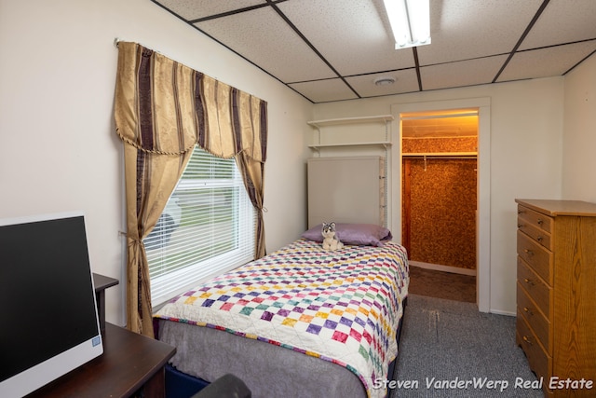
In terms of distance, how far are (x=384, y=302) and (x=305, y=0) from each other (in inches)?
69.6

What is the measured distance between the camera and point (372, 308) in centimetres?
161

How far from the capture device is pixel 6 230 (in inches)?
32.1

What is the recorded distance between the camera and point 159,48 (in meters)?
1.75

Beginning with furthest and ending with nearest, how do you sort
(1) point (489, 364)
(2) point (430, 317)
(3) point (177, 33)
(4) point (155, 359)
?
(2) point (430, 317), (1) point (489, 364), (3) point (177, 33), (4) point (155, 359)

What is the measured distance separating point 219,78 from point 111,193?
45.9 inches

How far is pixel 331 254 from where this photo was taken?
8.48ft

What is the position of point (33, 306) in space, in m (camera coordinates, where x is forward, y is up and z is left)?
(0.85, -0.30, 0.74)

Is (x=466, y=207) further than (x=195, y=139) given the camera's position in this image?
Yes

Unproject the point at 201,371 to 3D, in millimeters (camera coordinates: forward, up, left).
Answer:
(1482, -847, 474)

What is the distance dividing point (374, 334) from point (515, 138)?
2.75 metres

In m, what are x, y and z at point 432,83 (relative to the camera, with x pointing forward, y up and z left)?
(3.10, 1.19, -1.38)

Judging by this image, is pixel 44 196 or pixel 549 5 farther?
pixel 549 5

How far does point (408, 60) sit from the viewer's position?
251 cm

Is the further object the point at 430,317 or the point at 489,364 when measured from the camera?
the point at 430,317

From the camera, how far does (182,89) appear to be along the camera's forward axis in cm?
183

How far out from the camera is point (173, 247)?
1.95 meters

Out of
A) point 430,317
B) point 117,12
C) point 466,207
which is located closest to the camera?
point 117,12

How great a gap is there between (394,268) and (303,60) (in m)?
1.84

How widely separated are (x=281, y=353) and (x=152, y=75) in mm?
1554

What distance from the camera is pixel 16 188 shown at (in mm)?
1166

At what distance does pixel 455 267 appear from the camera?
5.06 metres

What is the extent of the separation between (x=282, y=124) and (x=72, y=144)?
205 centimetres
